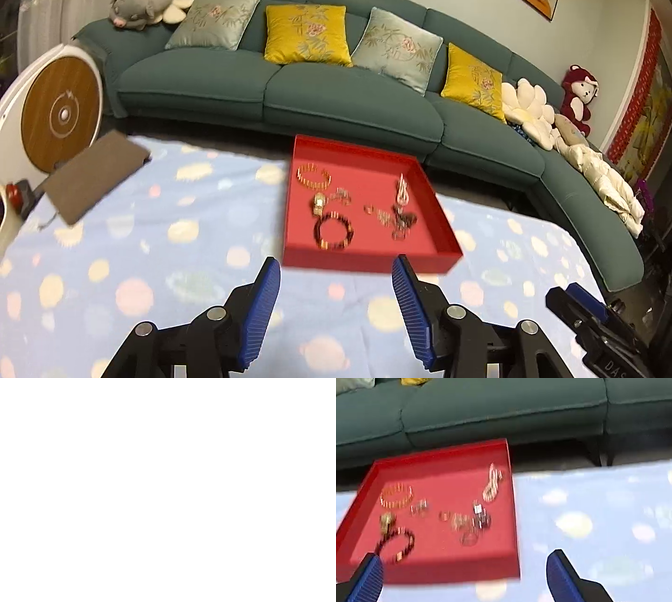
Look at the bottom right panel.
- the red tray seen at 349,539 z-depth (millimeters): 398
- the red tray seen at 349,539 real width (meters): 0.252
